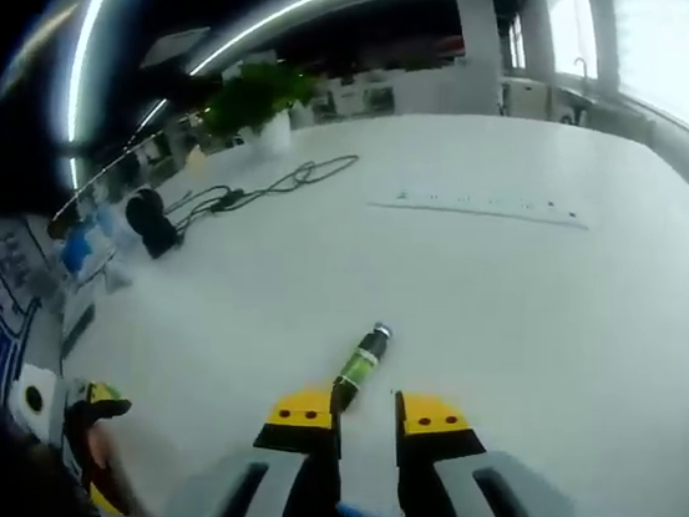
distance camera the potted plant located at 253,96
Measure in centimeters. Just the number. 57.5
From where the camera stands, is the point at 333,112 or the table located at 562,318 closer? table located at 562,318
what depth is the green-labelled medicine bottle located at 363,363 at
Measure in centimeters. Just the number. 16.7
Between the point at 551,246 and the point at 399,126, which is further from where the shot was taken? point at 399,126
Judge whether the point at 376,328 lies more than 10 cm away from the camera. Yes
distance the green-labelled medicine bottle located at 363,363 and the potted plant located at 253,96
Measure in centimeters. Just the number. 69.3
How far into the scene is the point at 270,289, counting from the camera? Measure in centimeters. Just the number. 27.9
